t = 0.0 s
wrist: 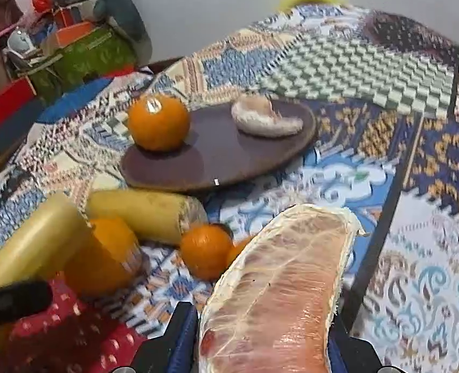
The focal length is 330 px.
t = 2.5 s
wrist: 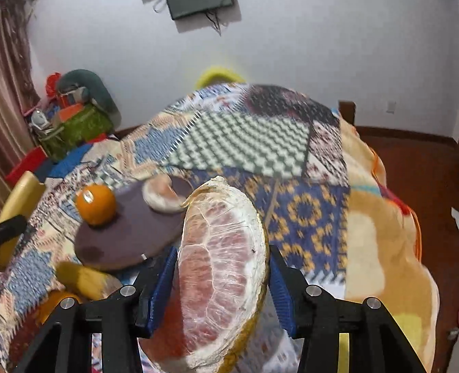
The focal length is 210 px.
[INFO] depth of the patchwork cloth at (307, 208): 24.3cm
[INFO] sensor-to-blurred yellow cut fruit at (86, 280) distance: 17.4cm
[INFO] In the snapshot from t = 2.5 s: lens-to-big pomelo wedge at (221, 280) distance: 9.1cm
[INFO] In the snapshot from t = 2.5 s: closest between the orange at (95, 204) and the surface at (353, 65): the orange at (95, 204)
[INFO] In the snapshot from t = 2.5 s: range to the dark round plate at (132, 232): 25.9cm
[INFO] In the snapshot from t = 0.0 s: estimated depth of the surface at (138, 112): 32.5cm
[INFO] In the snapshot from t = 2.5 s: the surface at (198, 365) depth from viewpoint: 6.5cm
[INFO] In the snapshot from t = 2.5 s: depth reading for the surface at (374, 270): 17.1cm
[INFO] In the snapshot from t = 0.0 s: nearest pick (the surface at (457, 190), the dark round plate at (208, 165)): the surface at (457, 190)
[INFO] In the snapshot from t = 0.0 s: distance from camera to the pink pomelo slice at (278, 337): 9.1cm
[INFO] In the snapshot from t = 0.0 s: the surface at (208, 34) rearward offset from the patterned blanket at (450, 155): 130.5cm
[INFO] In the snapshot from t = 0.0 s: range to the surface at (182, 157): 33.4cm
